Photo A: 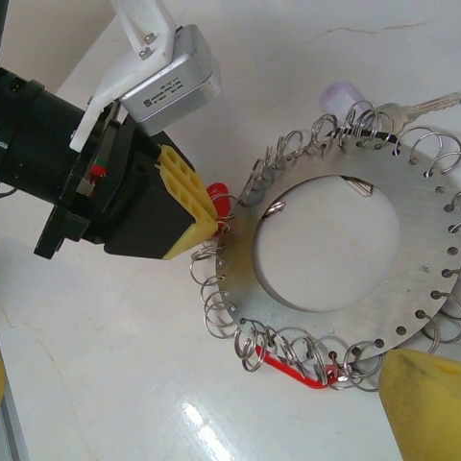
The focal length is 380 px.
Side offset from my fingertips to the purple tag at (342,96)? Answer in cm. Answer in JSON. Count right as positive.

{"right_cm": 11}

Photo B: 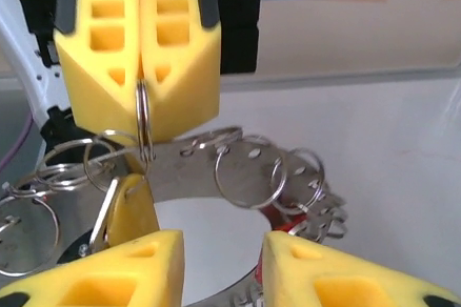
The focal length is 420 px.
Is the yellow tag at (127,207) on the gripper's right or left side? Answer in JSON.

{"answer": "left"}

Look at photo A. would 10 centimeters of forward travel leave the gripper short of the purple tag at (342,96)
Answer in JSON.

{"answer": true}

